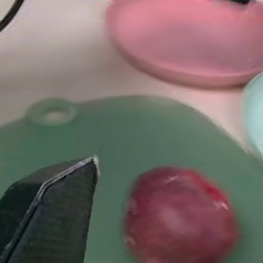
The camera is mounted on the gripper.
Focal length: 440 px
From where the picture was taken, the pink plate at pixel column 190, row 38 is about 45.3 centimeters away.
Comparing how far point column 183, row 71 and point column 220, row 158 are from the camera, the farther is point column 183, row 71.
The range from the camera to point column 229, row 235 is 22.2 centimeters.
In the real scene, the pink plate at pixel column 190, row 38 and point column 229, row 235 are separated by 27.7 centimeters, point to point.
